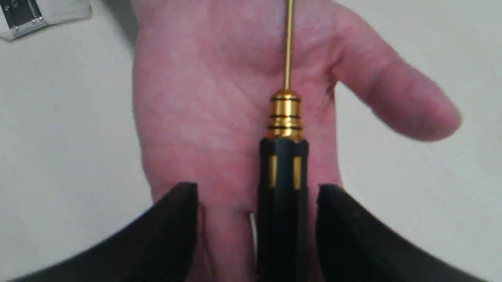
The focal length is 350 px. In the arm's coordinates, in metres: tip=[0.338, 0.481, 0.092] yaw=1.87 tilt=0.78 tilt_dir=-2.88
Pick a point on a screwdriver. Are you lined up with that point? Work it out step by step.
Screwdriver: pixel (284, 117)
Where the gripper would land if it went straight down: (257, 209)
Error right in the picture ~ 0.007 m
Error up in the picture ~ 0.027 m
Picture right, in the arm's axes = (cos(yaw), sin(yaw)) = (cos(1.87), sin(1.87)) = (-0.295, 0.956)
Picture up, in the arm's axes = (-sin(yaw), cos(yaw)) = (-0.956, -0.295)
Move = error right * picture right + error up * picture up = 0.007 * (-0.295, 0.956) + 0.027 * (-0.956, -0.295) = (-0.028, -0.001) m
Goal = tip + move = (0.338, 0.481) + (-0.028, -0.001) = (0.310, 0.480) m
Length of the move = sqrt((-0.028)**2 + (-0.001)**2) = 0.028 m
Lined up (within 0.02 m)? 0.028 >= 0.02, so no
